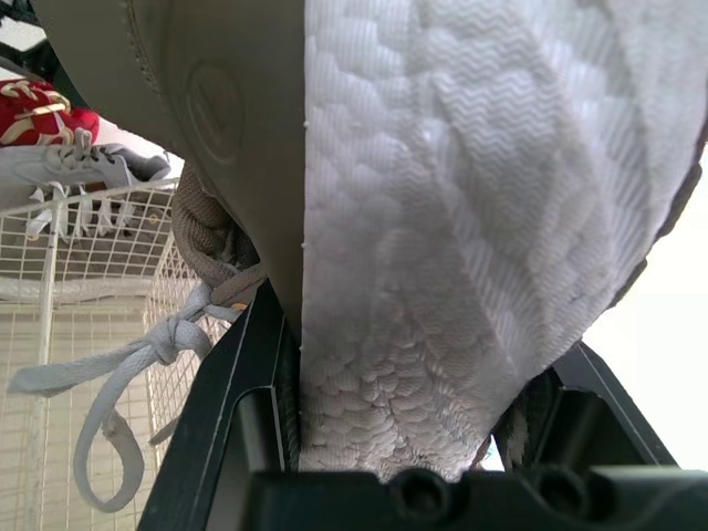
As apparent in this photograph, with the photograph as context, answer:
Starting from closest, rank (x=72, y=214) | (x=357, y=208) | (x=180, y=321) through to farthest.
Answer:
(x=357, y=208), (x=180, y=321), (x=72, y=214)

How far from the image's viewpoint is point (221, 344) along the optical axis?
7.0 centimetres

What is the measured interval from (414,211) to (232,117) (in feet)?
0.100

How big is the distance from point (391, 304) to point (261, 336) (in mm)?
24

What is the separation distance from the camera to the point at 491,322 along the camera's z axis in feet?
0.192

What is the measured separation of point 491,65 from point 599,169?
2.2cm

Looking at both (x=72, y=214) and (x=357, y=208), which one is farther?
(x=72, y=214)

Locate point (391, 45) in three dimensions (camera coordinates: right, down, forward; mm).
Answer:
(6, -31, 61)

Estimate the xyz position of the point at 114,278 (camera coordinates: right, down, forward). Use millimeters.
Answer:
(-209, 12, 382)

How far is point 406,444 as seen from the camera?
0.078m

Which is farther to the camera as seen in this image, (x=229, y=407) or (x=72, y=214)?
(x=72, y=214)

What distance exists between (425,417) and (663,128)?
0.189ft

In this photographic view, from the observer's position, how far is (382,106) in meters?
0.061

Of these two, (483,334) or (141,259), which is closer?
(483,334)

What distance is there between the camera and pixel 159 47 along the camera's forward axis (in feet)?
0.218

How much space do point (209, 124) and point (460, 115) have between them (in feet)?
0.124

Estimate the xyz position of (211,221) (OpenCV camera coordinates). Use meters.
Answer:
(-0.033, -0.010, 0.101)

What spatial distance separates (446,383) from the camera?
66mm

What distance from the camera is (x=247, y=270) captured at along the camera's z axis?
0.320 feet

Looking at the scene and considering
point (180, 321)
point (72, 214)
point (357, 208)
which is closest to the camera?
point (357, 208)

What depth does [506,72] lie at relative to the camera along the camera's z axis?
60 millimetres

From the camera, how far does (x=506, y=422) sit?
0.253 feet
